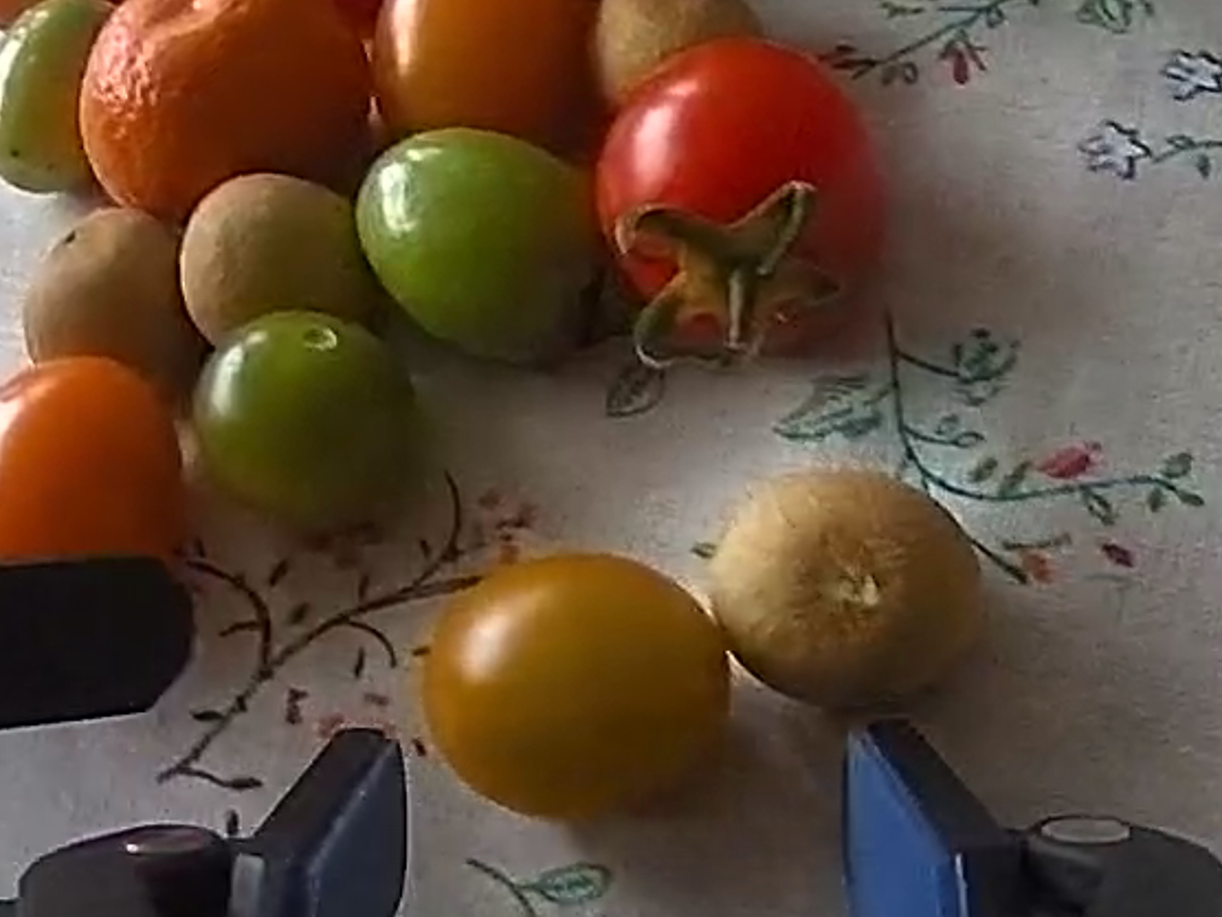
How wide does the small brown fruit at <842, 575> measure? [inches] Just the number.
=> 1
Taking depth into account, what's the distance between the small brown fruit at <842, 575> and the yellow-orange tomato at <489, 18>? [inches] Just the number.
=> 4
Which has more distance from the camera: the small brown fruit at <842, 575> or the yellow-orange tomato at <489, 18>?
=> yellow-orange tomato
